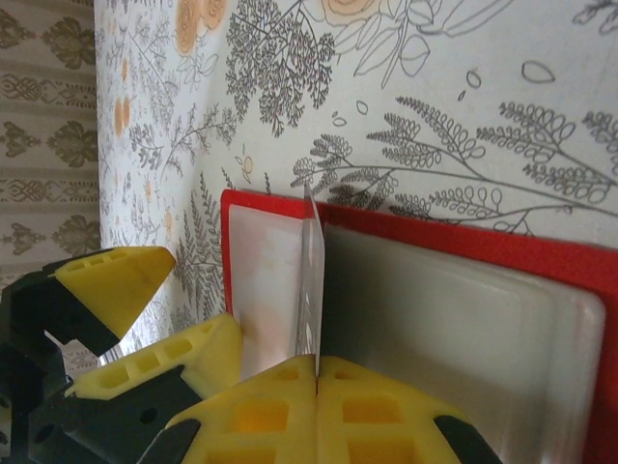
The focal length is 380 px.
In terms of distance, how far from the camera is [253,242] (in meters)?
0.153

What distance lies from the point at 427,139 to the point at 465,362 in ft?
0.172

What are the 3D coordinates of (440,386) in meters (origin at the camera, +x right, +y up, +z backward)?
(0.030, -0.036, -0.087)

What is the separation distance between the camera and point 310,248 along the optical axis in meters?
0.111

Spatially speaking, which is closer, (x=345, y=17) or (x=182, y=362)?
(x=345, y=17)

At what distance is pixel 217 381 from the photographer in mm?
144

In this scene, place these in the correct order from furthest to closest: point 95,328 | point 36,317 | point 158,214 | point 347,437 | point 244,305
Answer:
point 158,214 > point 95,328 > point 36,317 > point 244,305 > point 347,437

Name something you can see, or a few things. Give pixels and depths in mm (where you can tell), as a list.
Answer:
- thin whitish credit card (312, 279)
- flat bright-red square card holder (435, 241): 89 mm

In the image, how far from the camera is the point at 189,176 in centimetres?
22.8

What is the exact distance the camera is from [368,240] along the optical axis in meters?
0.104

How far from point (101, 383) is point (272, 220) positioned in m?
0.082

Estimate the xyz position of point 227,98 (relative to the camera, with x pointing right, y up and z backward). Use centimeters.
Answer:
(-4.1, 6.4, -18.1)

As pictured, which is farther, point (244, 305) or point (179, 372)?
point (244, 305)

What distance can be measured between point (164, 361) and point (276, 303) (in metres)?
0.046

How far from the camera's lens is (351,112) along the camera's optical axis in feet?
0.373

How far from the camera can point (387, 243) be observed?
0.326 feet

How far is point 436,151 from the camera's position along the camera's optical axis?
90 mm

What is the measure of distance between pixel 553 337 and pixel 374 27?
8.8cm
